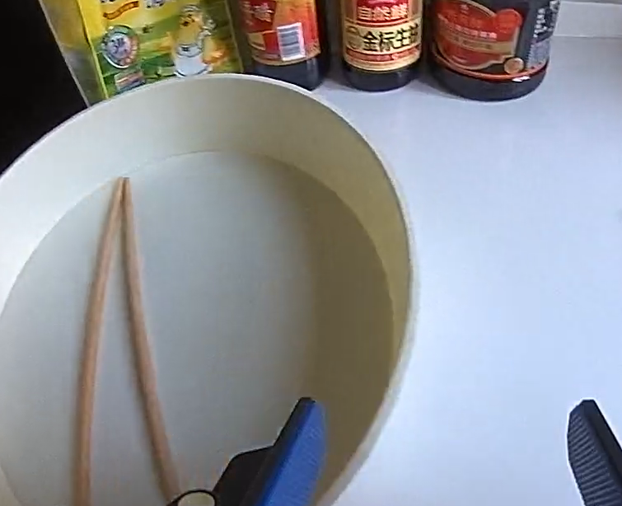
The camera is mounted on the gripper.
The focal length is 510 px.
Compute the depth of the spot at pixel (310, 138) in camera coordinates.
The spot at pixel (310, 138) sits about 29.1 centimetres away.
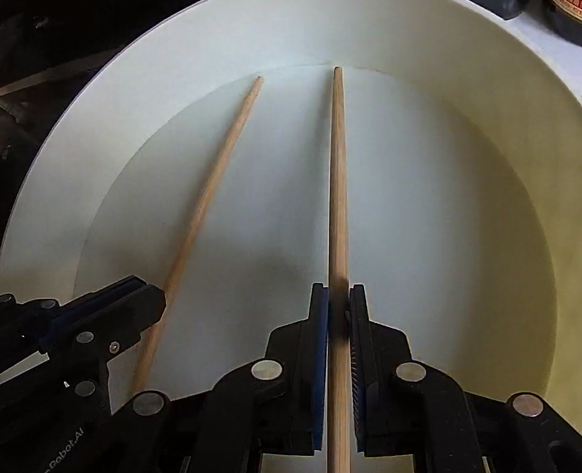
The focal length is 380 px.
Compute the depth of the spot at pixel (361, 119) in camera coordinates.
The spot at pixel (361, 119) sits about 17.3 centimetres away.
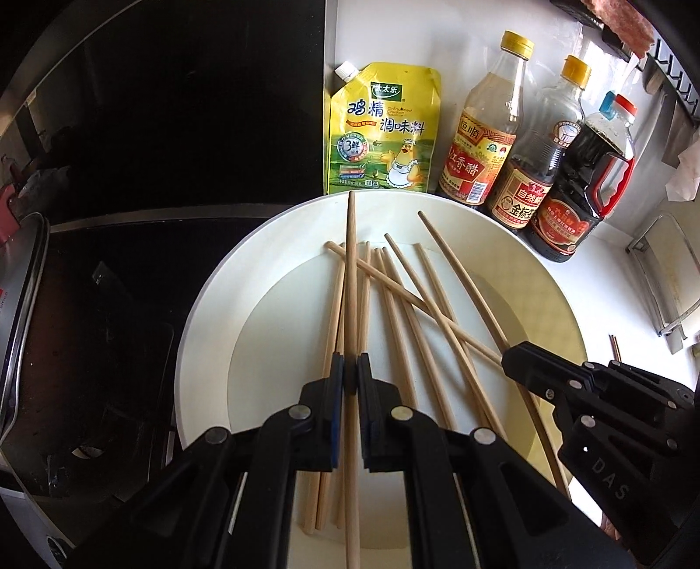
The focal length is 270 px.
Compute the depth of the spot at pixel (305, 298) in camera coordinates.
The spot at pixel (305, 298) sits about 21.9 centimetres away.
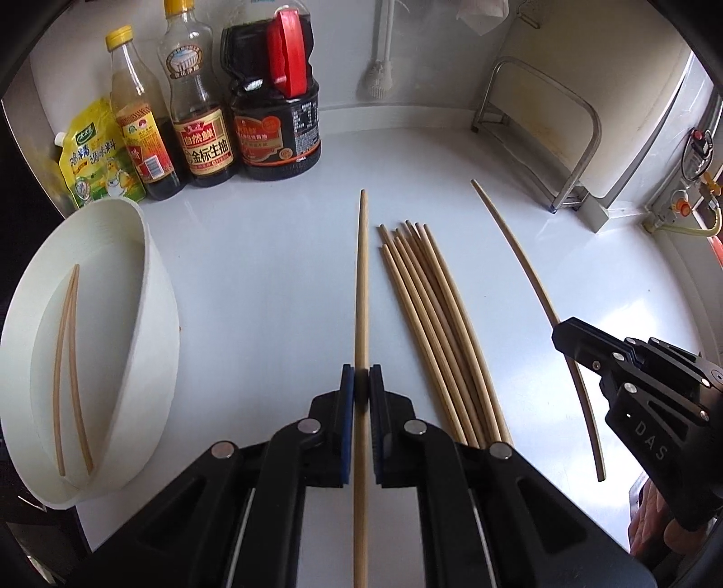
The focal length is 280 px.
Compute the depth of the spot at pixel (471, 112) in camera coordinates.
The spot at pixel (471, 112) sits about 36.8 centimetres away.
